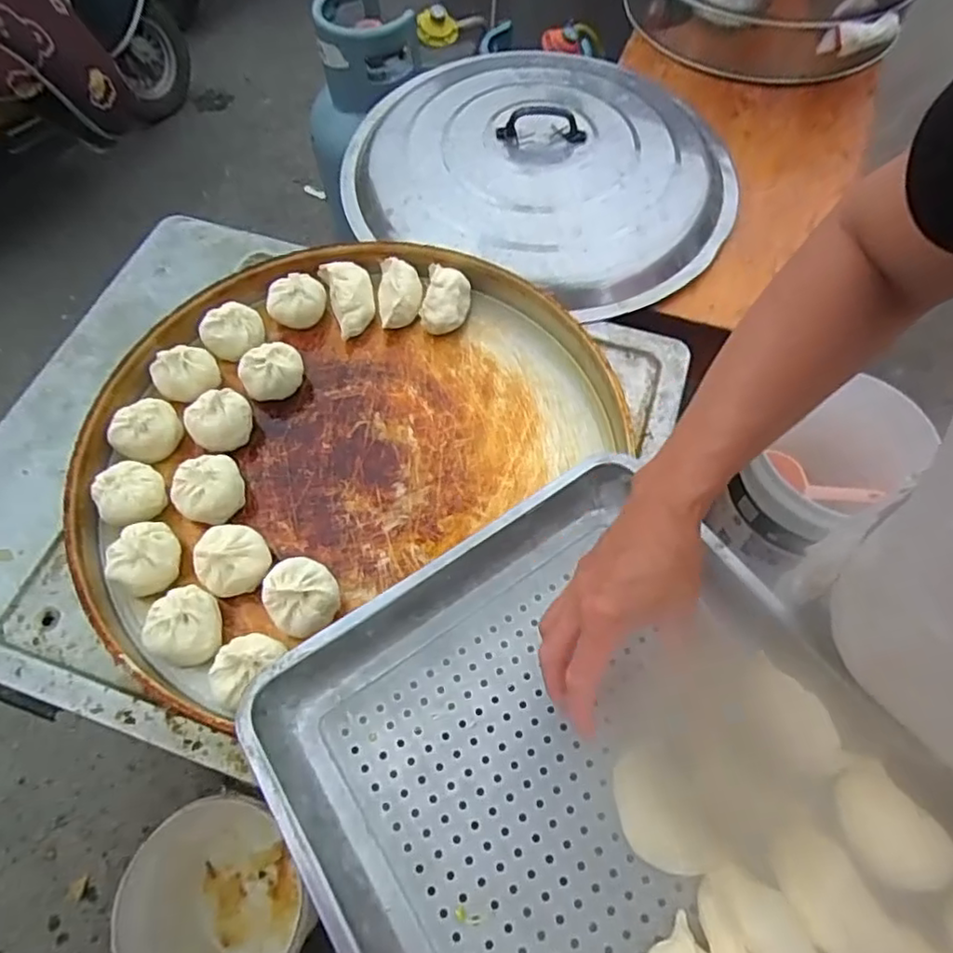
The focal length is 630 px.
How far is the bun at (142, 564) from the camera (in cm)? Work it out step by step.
Opposite edges: (104, 559), (181, 559)
Real span ≈ 7.2 cm
Span in pixels = 181 − 104 = 77 px
Distance = focal length × real span / span in pixels = 630 × 7.2 / 77 = 58.9 cm
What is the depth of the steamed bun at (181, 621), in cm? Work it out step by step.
Opposite edges: (182, 586), (182, 667)
Real span ≈ 7.4 cm
Span in pixels = 667 − 586 = 81 px
Distance = focal length × real span / span in pixels = 630 × 7.4 / 81 = 57.6 cm
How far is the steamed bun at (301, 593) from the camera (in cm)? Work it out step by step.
Opposite edges: (300, 556), (300, 640)
Real span ≈ 7.7 cm
Span in pixels = 640 − 556 = 84 px
Distance = focal length × real span / span in pixels = 630 × 7.7 / 84 = 57.8 cm
